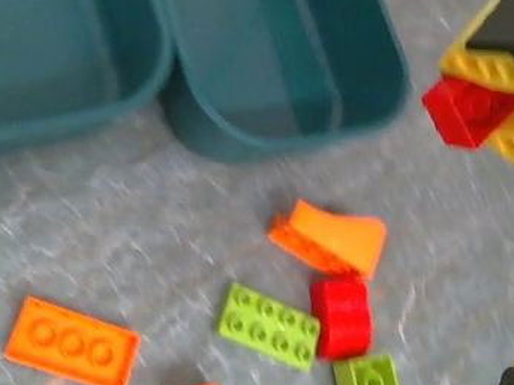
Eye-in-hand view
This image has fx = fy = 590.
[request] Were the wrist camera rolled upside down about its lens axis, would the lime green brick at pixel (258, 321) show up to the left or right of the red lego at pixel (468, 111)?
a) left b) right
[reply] b
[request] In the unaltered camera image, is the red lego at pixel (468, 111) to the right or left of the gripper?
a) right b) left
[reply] a
